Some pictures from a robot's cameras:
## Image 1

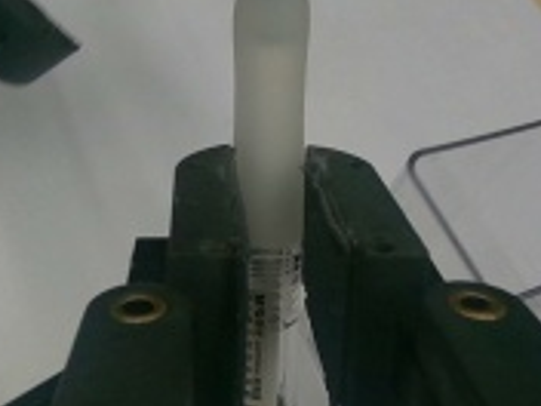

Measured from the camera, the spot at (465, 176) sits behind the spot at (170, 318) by 0.25 metres.
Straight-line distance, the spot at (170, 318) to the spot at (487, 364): 0.03 metres.
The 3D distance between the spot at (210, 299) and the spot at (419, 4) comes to 0.34 metres.
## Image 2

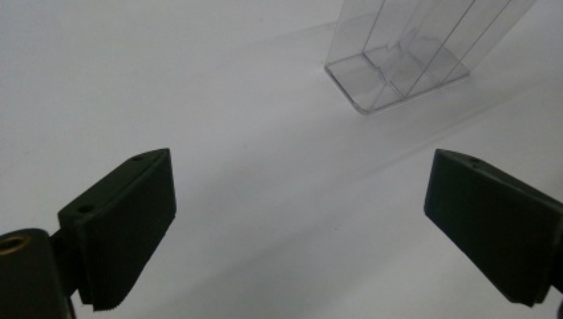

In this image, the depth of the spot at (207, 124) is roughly 0.20 metres.
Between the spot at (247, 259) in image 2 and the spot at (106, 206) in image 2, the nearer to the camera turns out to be the spot at (106, 206) in image 2.
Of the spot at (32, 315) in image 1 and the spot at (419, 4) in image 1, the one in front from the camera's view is the spot at (32, 315) in image 1.
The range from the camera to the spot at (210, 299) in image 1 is 0.08 metres.
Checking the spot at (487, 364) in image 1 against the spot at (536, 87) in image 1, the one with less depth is the spot at (487, 364) in image 1.
